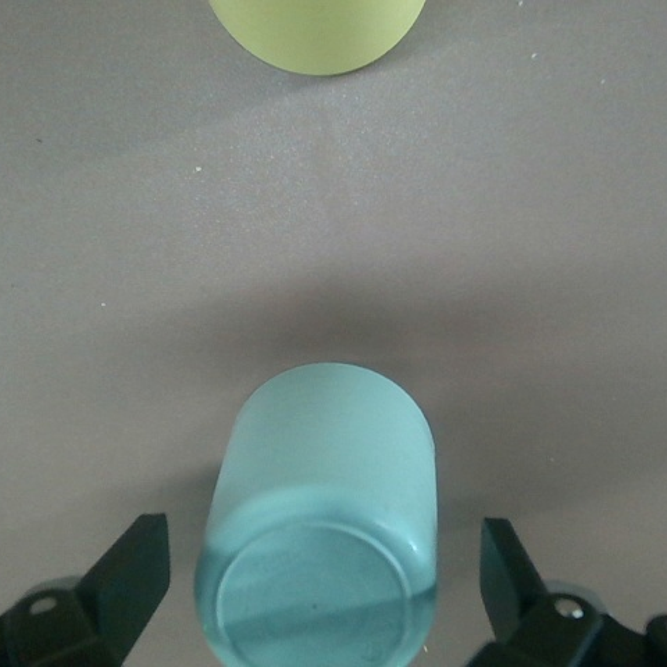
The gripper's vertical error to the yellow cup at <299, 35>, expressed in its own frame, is 146 millimetres up.
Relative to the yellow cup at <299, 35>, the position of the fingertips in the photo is lower.
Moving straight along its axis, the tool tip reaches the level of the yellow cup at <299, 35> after 6 millimetres.
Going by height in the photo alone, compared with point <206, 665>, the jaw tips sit higher.
